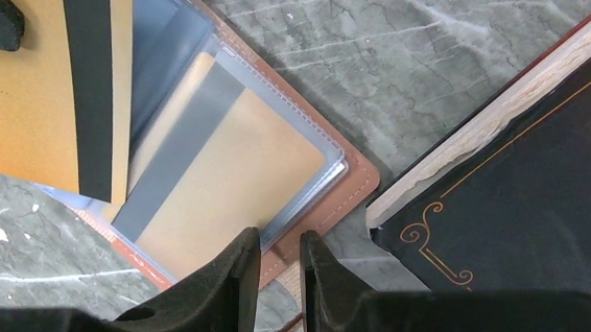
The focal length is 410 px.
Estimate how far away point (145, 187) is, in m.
0.157
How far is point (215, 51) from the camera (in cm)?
13.2
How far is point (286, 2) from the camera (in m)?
0.129
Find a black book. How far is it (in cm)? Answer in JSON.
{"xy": [511, 205], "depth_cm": 12.0}
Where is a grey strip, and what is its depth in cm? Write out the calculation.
Pixel: (216, 95)
Opposite edges: (162, 144), (190, 163)
Size in pixels = √((190 − 162)² + (163 − 144)²) = 34 px
Physical size ≈ 1.2 cm
Distance from the camera = focal length × physical size ÷ size in pixels = 410 × 1.2 ÷ 34 = 14.5 cm
